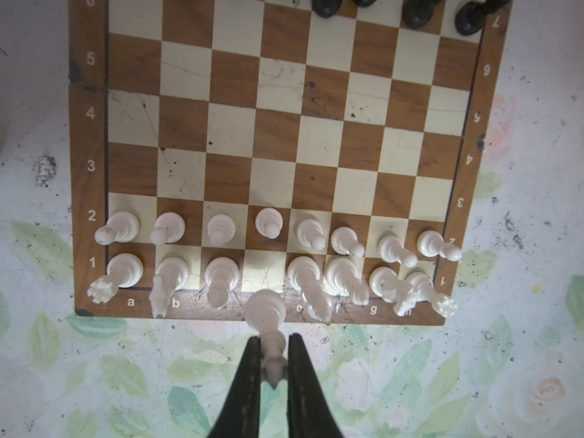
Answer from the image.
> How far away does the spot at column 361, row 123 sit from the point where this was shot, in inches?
5.8 inches
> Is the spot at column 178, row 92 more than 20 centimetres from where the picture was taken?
no
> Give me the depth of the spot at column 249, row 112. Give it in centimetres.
13.4 centimetres
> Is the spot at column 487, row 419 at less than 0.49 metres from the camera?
yes
